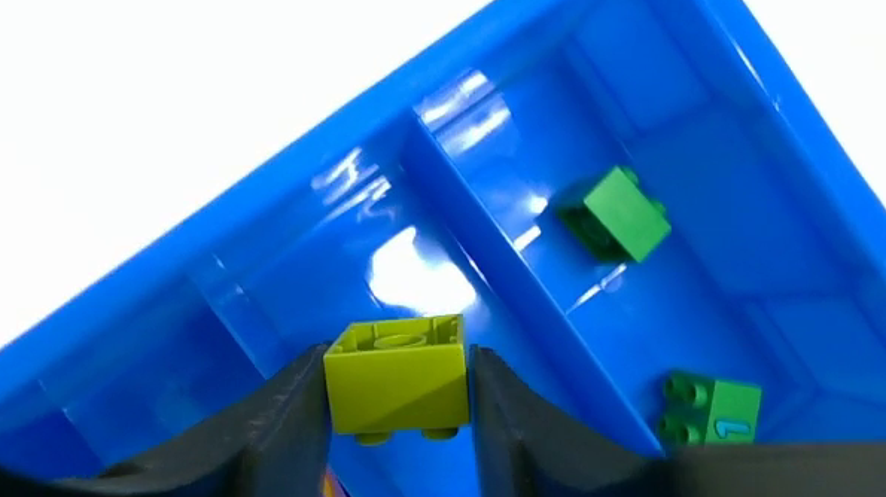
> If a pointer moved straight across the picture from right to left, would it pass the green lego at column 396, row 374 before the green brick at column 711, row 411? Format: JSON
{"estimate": "no"}
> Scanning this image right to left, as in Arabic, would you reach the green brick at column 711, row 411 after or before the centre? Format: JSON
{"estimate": "before"}
